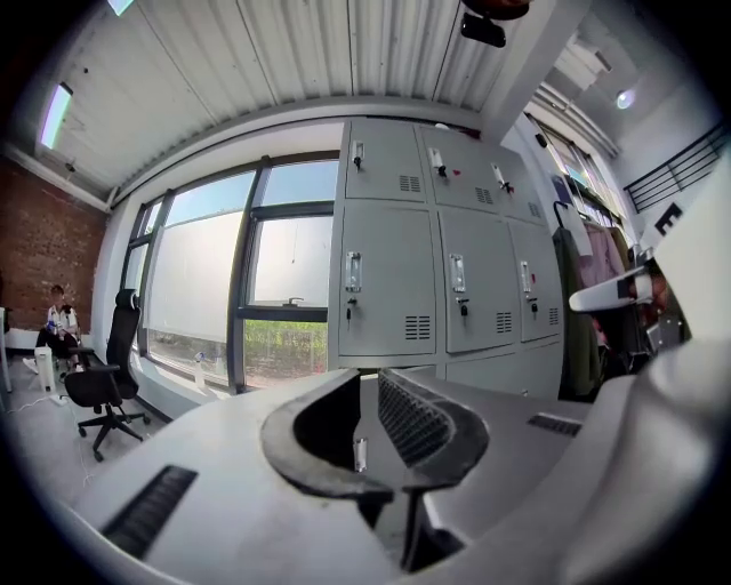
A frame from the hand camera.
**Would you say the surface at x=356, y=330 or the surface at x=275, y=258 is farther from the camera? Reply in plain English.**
Of the surface at x=356, y=330 and the surface at x=275, y=258, the one with the larger depth is the surface at x=275, y=258.

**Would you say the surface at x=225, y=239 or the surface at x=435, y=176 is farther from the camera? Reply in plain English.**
Of the surface at x=225, y=239 and the surface at x=435, y=176, the one with the larger depth is the surface at x=225, y=239.

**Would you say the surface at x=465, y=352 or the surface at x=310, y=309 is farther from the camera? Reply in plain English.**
Of the surface at x=465, y=352 and the surface at x=310, y=309, the one with the larger depth is the surface at x=310, y=309.

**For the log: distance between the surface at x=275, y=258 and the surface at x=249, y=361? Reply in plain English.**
The segment joining the surface at x=275, y=258 and the surface at x=249, y=361 has a length of 0.89 meters.

